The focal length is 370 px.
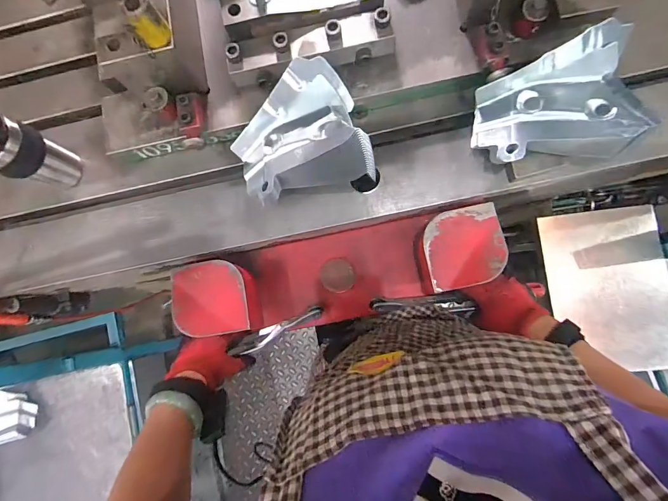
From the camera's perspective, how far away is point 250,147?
575mm

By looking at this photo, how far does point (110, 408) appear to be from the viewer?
3.088ft

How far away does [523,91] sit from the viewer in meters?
0.52

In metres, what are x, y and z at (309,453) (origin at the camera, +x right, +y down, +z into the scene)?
(-0.017, 0.137, 0.246)

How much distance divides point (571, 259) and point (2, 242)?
3.589ft

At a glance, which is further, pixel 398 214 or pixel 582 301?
pixel 582 301

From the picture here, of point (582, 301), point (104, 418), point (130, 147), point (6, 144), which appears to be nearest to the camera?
point (6, 144)

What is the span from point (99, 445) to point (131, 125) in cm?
82.7

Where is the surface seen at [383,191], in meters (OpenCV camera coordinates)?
(0.081, -0.097, 0.597)

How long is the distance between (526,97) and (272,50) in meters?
0.38

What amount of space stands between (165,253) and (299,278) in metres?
0.24

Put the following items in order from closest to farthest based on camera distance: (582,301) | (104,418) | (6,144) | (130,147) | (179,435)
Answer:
(179,435) → (6,144) → (130,147) → (582,301) → (104,418)

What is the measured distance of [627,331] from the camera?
29.22 inches

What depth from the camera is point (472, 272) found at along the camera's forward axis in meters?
0.54

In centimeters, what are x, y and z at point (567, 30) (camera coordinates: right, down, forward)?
(32.7, -30.8, 51.2)

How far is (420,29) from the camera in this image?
0.58 m

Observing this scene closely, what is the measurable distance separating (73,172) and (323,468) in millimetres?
663

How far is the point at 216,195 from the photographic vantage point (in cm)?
62.2

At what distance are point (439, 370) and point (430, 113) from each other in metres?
0.48

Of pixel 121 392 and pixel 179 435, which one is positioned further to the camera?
pixel 121 392

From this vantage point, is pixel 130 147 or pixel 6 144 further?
pixel 130 147

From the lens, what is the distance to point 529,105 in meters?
0.52

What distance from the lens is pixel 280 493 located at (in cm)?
23.4
